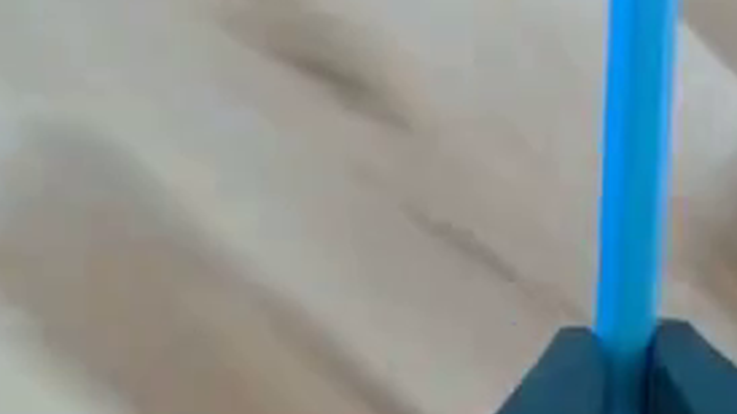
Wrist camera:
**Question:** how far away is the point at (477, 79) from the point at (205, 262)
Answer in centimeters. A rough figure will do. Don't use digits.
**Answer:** seven centimetres

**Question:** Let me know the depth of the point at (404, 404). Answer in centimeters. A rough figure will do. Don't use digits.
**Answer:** eighteen centimetres

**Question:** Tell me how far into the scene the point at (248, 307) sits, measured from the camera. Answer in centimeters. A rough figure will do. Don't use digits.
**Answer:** eighteen centimetres

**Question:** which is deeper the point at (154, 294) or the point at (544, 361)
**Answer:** the point at (154, 294)

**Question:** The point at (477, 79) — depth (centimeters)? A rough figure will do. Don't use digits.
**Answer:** sixteen centimetres

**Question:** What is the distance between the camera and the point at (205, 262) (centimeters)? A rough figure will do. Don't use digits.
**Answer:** eighteen centimetres

